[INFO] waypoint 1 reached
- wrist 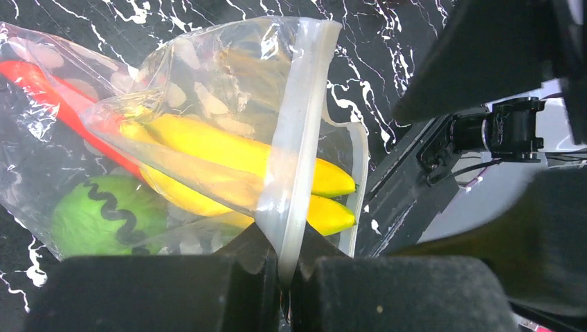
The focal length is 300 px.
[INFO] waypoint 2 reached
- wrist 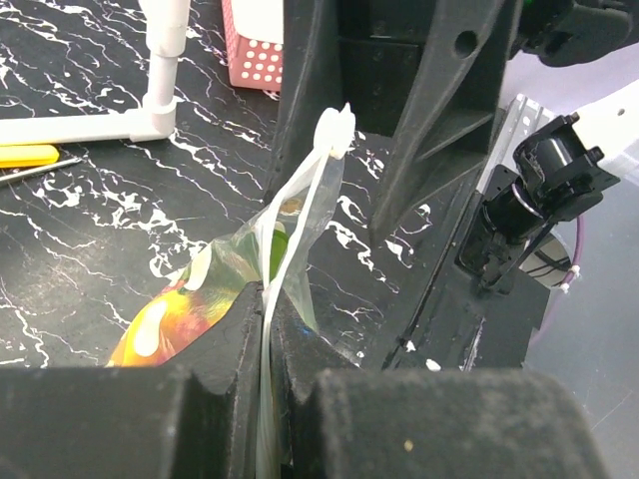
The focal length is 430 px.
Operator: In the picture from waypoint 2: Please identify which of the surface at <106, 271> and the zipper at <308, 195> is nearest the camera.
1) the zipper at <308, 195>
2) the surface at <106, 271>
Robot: 1
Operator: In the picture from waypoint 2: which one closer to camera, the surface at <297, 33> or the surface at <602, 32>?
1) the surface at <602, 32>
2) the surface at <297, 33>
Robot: 2
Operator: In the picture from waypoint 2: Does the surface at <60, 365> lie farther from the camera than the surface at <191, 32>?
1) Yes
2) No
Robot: 2
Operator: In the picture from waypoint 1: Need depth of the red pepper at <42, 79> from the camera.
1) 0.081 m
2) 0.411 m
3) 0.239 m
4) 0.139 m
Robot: 3
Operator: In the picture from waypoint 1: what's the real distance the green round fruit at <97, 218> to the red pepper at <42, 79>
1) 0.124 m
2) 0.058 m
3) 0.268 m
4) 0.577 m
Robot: 1
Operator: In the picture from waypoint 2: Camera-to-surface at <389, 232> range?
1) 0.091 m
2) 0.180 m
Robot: 2
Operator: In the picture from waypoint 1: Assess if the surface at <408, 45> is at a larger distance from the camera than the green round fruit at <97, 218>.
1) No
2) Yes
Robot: 2
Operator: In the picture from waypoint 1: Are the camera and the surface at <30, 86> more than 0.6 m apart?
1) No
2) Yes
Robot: 1
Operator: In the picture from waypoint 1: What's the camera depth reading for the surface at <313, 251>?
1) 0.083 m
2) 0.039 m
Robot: 1
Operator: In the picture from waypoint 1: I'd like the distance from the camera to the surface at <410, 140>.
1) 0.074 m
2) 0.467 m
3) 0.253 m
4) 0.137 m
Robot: 2
